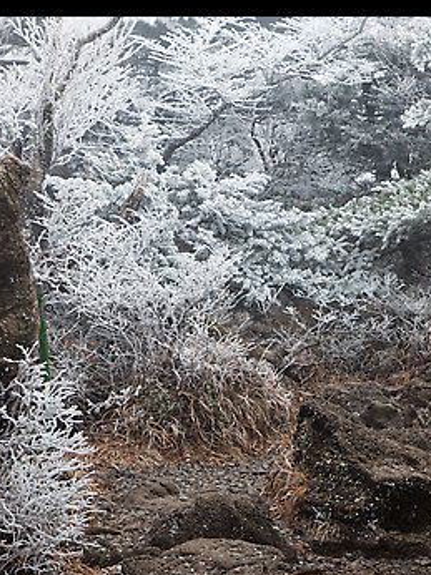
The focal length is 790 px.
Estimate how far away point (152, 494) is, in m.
4.418
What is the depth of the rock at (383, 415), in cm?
537.9
